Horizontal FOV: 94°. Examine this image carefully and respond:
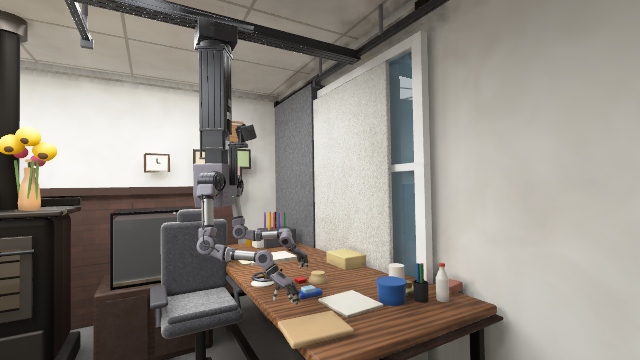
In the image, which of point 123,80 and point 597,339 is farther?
point 123,80

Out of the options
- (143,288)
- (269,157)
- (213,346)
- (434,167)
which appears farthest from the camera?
(269,157)

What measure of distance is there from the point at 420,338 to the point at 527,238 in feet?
2.435

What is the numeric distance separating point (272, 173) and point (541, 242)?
3.324m

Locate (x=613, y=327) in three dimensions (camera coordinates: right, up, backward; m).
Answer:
(1.184, -0.595, -1.204)

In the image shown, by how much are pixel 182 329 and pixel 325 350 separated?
1144 millimetres

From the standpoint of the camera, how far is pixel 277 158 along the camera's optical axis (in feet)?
12.909

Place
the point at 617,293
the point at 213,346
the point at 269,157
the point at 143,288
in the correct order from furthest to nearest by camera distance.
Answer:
the point at 269,157 → the point at 213,346 → the point at 143,288 → the point at 617,293

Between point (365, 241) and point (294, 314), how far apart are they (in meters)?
1.020

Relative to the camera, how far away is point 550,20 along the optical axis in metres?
1.390

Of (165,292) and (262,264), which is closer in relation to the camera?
(262,264)

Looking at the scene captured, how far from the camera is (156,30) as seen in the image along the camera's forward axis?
2.405m

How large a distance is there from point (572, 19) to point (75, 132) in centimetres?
414.5

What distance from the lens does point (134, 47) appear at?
105.75 inches

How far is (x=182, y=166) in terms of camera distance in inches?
144.26

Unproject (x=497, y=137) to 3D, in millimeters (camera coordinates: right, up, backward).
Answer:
(954, 228, -1604)

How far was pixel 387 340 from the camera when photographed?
1215 mm

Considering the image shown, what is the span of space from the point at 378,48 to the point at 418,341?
2.116 meters

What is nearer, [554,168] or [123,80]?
[554,168]

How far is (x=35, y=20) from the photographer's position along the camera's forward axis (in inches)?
87.89

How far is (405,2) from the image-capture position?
6.860 ft

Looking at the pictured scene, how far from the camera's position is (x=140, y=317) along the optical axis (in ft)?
7.693

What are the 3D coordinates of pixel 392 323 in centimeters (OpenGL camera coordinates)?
(33.1, -65.6, -136.4)
